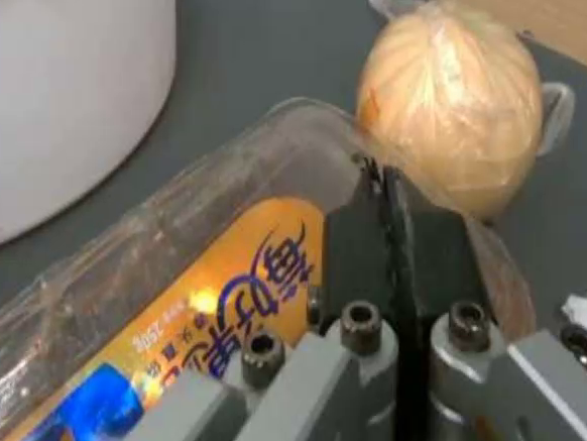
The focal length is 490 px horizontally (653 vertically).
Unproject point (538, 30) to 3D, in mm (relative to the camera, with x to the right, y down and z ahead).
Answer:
(153, -89, 289)

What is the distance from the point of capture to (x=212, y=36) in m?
0.29

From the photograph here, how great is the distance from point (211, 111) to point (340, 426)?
193mm

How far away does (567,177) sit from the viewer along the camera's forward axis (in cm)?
21.1

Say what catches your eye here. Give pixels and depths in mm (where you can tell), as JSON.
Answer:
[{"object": "tray", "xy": [159, 289]}, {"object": "beige ball", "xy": [450, 102], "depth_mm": 170}, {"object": "white bowl", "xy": [8, 67], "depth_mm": 171}, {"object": "mat", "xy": [280, 26], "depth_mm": 297}]

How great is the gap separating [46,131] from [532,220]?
19.5 centimetres

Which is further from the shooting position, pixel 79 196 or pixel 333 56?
pixel 333 56

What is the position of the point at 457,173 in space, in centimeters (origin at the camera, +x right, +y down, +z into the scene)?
(6.0, -1.3, 17.5)

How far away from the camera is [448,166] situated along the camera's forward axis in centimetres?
17.4

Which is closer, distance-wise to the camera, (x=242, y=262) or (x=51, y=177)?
(x=242, y=262)

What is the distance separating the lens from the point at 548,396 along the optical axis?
67mm

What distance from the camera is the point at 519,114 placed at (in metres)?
0.17

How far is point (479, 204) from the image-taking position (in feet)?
0.59

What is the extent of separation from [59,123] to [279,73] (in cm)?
11.5

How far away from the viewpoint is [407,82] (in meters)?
0.18

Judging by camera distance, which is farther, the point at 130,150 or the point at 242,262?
the point at 130,150

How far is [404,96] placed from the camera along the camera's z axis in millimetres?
179
